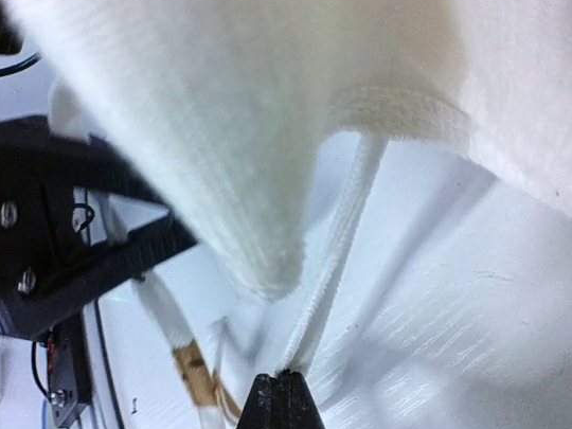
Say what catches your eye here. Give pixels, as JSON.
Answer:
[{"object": "thin cream tie string", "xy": [336, 252]}]

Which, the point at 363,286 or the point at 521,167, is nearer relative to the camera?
the point at 521,167

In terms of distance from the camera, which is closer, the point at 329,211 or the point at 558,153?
the point at 558,153

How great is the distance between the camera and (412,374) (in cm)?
10.0

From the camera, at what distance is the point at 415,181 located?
119mm

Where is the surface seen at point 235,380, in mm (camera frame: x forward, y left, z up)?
(141, 21, -70)

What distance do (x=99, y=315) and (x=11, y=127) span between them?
0.21m

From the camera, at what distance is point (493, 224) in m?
0.10

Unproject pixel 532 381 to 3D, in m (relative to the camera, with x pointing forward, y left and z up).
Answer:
(0.076, -0.067, -0.046)

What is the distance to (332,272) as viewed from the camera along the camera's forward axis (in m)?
0.13

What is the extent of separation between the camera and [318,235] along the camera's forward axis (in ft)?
0.47

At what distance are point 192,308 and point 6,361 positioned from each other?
49.3 cm

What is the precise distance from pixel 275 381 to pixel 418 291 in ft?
0.17

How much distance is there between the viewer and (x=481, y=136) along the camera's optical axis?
0.347ft

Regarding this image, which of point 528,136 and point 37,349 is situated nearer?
point 528,136

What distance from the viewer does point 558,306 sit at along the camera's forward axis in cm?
7.8

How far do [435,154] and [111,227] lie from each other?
10.8 cm

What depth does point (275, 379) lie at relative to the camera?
89 millimetres
